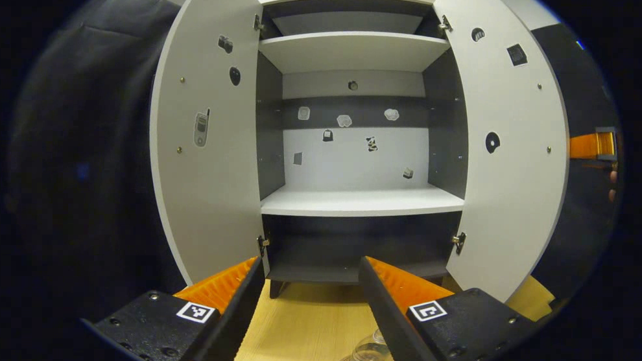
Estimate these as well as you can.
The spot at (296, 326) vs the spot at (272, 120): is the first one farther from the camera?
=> No
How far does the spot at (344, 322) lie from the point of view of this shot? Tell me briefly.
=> Close to 411 mm.
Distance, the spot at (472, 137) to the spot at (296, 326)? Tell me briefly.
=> I get 632 mm.
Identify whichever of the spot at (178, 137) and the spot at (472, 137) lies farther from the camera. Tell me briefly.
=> Probably the spot at (472, 137).
